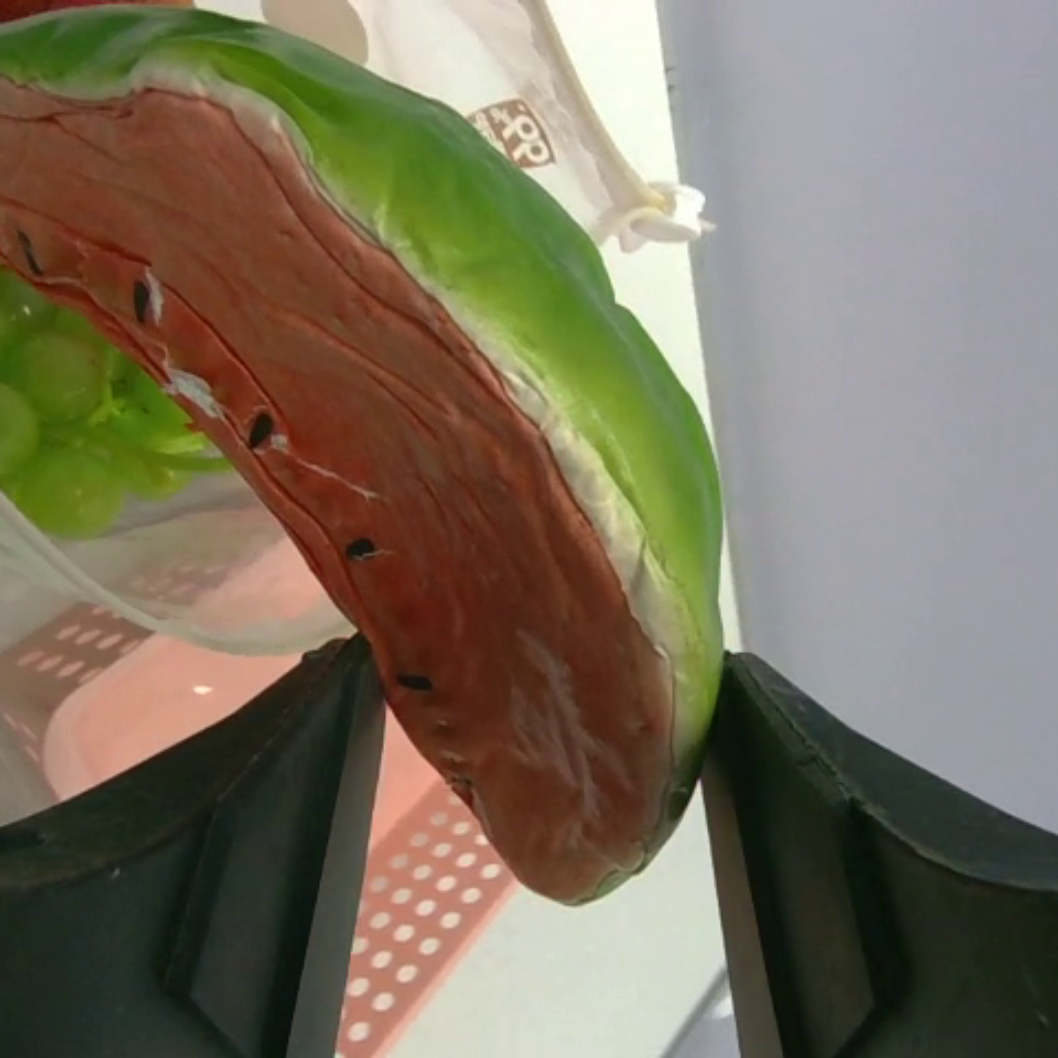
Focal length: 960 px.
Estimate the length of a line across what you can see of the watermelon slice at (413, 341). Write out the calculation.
True size ≈ 4.9 cm
Edges: (251, 484), (561, 212)
Size in the image = √((561 - 251)² + (484 - 212)²) = 412 px
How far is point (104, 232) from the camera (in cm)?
10.7
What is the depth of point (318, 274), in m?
0.10
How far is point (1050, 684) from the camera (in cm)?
67.1
